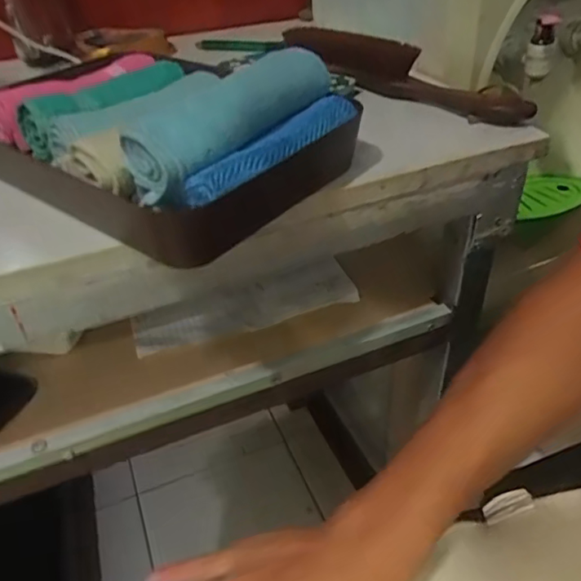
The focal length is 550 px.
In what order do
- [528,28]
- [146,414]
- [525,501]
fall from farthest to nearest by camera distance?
1. [528,28]
2. [146,414]
3. [525,501]

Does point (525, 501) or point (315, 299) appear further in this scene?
point (315, 299)

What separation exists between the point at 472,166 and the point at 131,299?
0.260 meters

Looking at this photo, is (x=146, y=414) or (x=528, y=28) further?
(x=528, y=28)

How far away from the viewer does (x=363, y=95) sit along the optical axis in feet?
1.661

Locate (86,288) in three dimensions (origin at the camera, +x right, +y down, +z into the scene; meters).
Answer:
(-0.123, -0.001, 0.332)

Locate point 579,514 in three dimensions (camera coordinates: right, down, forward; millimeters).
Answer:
(163, 126, 312)

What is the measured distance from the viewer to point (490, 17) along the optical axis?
50.0 centimetres

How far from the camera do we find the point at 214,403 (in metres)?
0.444

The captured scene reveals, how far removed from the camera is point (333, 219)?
1.253 feet

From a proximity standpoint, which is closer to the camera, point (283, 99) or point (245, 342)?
point (283, 99)

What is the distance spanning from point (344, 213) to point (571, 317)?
15.5cm

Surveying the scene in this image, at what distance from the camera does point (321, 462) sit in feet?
3.641

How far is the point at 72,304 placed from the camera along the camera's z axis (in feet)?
1.098

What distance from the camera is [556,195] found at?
70.7 cm

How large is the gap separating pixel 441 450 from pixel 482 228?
21.4cm

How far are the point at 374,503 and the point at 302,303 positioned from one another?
23.8cm

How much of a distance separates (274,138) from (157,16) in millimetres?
369

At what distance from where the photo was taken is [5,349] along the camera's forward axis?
334mm

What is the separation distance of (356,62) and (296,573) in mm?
424

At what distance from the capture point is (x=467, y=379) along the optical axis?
0.328 metres

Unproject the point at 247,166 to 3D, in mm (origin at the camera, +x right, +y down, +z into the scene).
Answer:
(-24, -69, 308)

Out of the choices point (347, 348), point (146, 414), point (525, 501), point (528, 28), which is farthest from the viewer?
point (528, 28)
